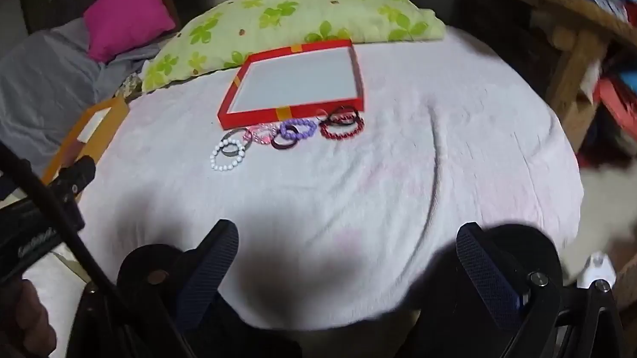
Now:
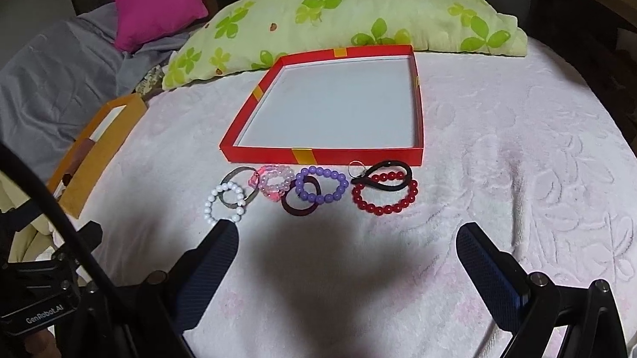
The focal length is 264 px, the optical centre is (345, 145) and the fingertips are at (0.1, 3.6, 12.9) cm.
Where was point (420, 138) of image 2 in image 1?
[362, 94]
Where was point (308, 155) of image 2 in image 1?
[286, 111]
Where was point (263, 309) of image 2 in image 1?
[269, 211]
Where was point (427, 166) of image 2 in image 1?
[368, 111]
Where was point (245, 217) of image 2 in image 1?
[245, 158]
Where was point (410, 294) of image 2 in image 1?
[371, 182]
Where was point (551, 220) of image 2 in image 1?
[463, 135]
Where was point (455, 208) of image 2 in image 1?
[391, 132]
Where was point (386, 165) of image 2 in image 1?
[341, 111]
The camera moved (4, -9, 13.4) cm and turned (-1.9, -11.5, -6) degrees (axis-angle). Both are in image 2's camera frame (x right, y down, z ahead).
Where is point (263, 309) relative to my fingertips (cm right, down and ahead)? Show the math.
In image 1: (269, 211)
Lens distortion: too large to triangulate
Depth ~ 21.1 cm
Right of the camera ~ -8.0 cm
Down from the camera ~ 16.0 cm
From the fingertips = (right, down, depth) - fingertips = (-8.0, 16.0, 21.1) - (0.1, 3.6, 12.9) = (-8.1, 12.4, 8.2) cm
Between the fingers? no
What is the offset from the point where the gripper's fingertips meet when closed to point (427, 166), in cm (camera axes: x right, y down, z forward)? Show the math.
In image 1: (368, 111)
Lens distortion: small
Corrected for the turn = (368, 111) rotated by (1.9, 11.5, 6) degrees = (427, 106)
Shift in y = 106 - 166 = -60 px
Pixels from centre = 106 - 145 = -39 px
Depth = (focal length * move down - pixels from centre * move ahead) / shift = (264 * (-9) - (-39) * 13.4) / (-60) = (-2376 - (-522.6)) / (-60) = -1853.4 / (-60) = 30.9 cm
Right of the camera ~ 10.0 cm
Down from the camera ~ 2.5 cm
From the fingertips = (right, down, depth) - fingertips = (10.0, 2.5, 30.9) - (0.1, 3.6, 12.9) = (9.9, -1.1, 18.0) cm
Between the fingers? no
